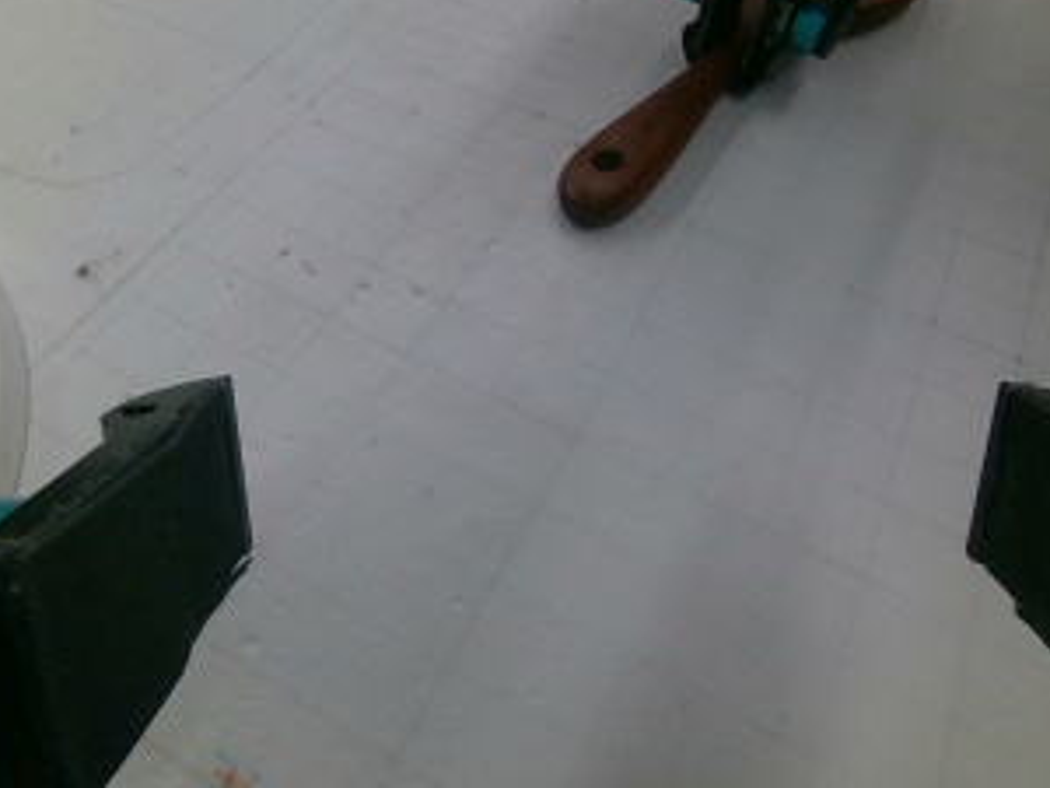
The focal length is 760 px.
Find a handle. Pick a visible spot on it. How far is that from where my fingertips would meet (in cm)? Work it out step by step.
Where the fingertips would meet: at (596, 418), depth ≈ 11.4 cm
Handle: at (621, 162), depth ≈ 22.0 cm
Forward = object depth - fingertip depth = 22.0 - 11.4 = 10.6 cm
Right of the fingertips ≈ 1.6 cm
Down from the fingertips ≈ -6.7 cm
Distance = √(forward² + right² + down²) = √(10.6² + 1.6² + (-6.7)²) = 12.6 cm
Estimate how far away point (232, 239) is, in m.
0.210
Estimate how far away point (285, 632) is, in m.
0.155
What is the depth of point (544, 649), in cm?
15.7
